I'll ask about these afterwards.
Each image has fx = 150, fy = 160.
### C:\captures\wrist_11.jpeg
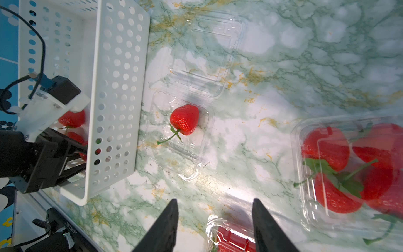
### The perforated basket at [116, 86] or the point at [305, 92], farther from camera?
The perforated basket at [116, 86].

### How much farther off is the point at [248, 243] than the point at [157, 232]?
About 102 mm.

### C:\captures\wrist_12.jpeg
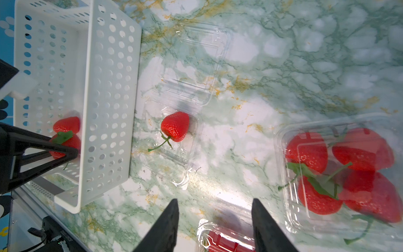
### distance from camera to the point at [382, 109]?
About 138 mm.

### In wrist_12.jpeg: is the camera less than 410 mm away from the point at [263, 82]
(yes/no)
Yes.

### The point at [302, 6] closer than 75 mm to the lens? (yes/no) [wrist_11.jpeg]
No.

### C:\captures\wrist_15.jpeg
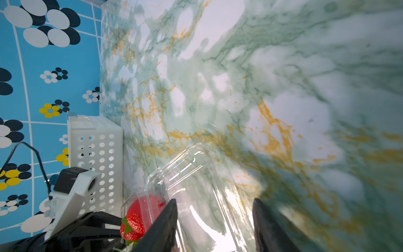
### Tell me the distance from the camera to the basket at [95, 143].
About 285 mm.

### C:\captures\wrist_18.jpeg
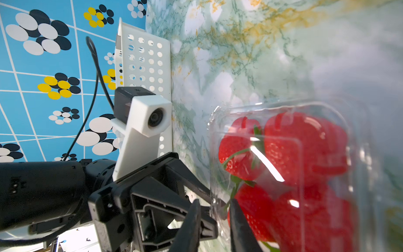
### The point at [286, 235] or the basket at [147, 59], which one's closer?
The point at [286, 235].

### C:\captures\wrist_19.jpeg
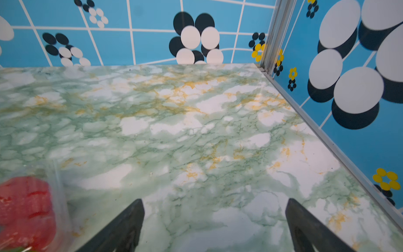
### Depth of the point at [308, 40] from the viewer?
About 343 mm.

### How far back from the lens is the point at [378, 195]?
About 217 mm.

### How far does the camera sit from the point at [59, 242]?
About 140 mm.

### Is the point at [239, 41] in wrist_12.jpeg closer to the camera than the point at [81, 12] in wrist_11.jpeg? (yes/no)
Yes.

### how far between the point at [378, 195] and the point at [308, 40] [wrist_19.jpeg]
About 330 mm.

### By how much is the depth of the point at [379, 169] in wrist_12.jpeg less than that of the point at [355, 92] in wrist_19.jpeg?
129 mm.

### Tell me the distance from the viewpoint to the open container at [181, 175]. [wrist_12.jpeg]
About 246 mm.

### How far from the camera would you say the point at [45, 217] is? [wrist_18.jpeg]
About 155 mm.

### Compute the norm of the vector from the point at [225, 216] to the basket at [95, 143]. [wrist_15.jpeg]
About 279 mm.

